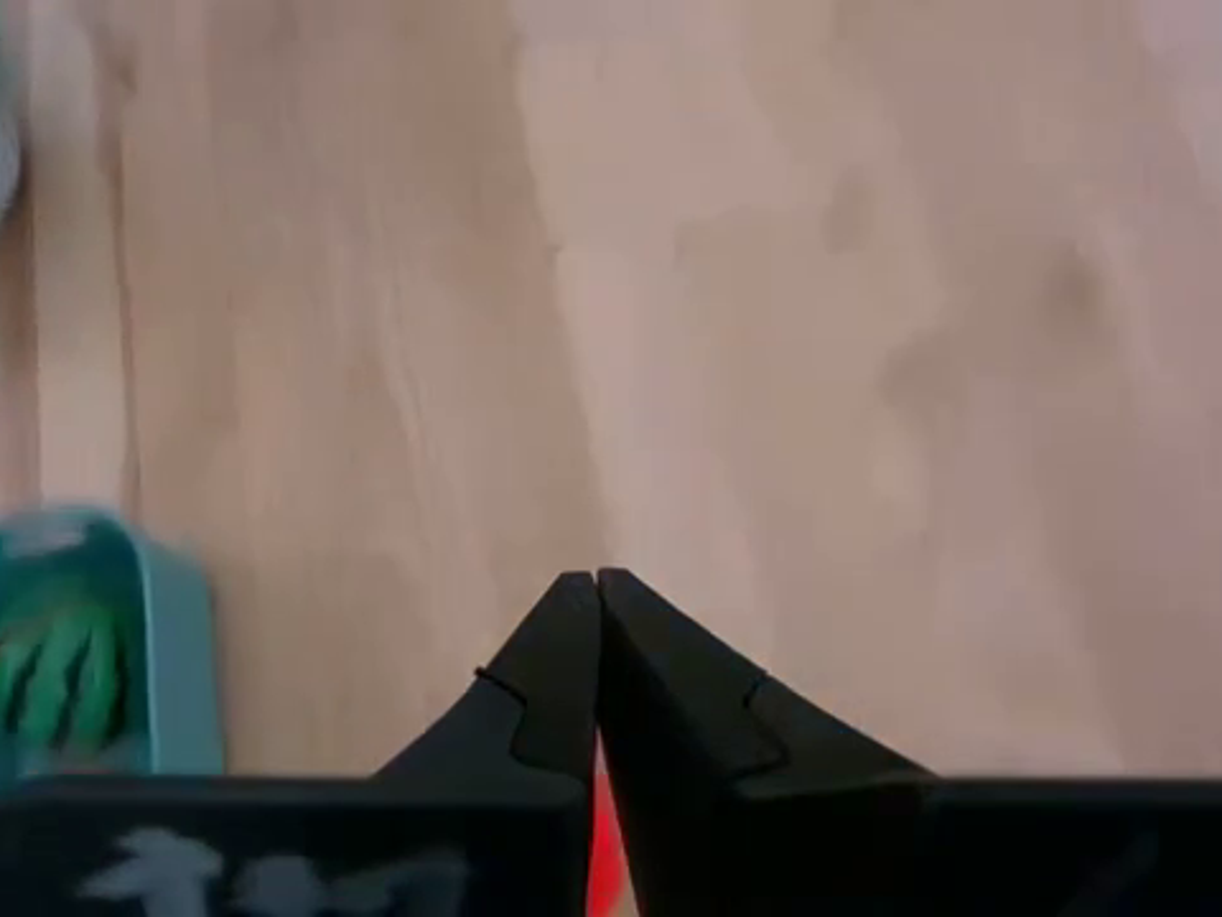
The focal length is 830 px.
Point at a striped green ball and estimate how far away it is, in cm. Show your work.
Position in the image: (57, 653)
Opposite edges: (53, 587), (53, 750)
Size in pixels = 750 − 587 = 163 px
True size ≈ 5.4 cm
Depth = focal length × true size ÷ size in pixels = 830 × 5.4 ÷ 163 = 27.5 cm
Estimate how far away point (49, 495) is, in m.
0.345
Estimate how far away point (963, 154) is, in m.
0.304
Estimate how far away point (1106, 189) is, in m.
0.292
